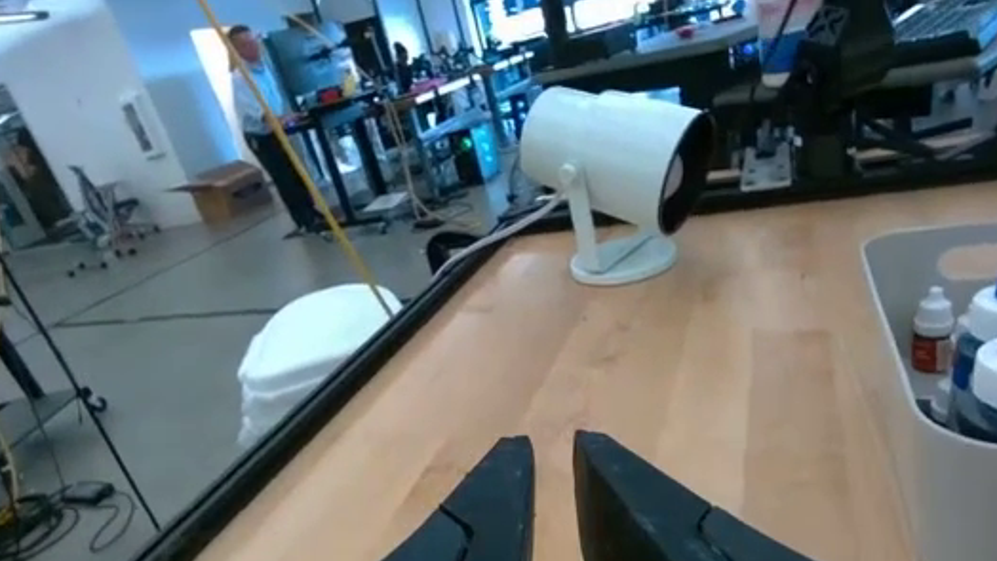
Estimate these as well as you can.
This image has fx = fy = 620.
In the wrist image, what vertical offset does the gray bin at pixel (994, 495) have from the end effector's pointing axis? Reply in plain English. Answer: Move 6.0 cm down.
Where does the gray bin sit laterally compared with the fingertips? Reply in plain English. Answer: It comes to 15.4 cm to the right.
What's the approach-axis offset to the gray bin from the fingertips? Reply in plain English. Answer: About 7.4 cm.
